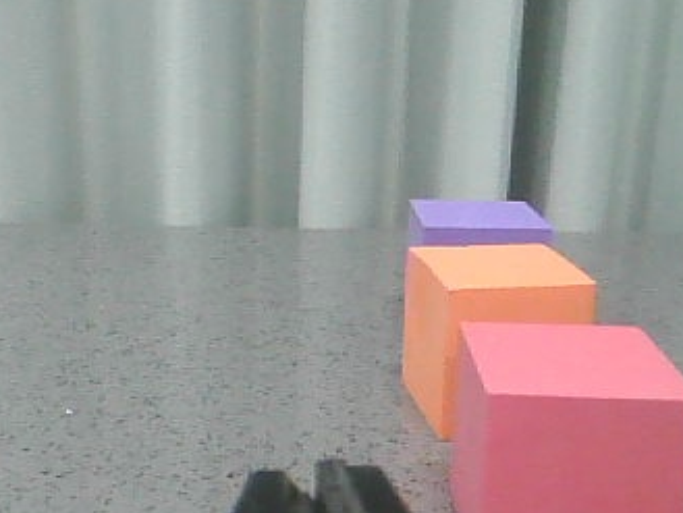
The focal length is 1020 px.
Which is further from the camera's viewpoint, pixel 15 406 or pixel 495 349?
pixel 15 406

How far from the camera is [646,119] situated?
0.746 metres

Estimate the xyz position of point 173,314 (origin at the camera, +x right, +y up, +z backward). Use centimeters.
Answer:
(-8.7, -3.0, -52.2)

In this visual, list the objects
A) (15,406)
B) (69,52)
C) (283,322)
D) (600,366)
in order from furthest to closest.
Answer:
(69,52) → (283,322) → (15,406) → (600,366)

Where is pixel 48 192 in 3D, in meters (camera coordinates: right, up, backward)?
(-0.206, 0.045, -0.715)

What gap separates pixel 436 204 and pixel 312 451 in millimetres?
186

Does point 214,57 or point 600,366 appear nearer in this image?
point 600,366

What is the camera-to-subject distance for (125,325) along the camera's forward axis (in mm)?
506

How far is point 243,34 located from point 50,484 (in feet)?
1.405

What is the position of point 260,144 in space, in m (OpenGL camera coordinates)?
(-0.058, 0.080, -0.730)

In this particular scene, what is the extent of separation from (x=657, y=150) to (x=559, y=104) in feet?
0.294

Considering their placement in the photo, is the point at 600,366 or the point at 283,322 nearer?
the point at 600,366

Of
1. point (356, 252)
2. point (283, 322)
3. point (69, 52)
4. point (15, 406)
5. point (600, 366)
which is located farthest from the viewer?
point (69, 52)

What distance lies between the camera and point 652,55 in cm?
73.3

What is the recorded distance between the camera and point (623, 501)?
290mm

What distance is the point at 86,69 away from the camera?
2.316 ft

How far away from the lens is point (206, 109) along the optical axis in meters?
0.696

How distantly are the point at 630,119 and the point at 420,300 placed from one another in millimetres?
383

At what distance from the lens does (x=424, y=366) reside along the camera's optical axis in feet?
1.337

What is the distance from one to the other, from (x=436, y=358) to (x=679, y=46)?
0.439 m

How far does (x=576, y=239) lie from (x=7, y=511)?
47.3cm

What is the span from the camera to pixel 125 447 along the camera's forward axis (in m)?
0.373

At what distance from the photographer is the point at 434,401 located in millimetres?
394
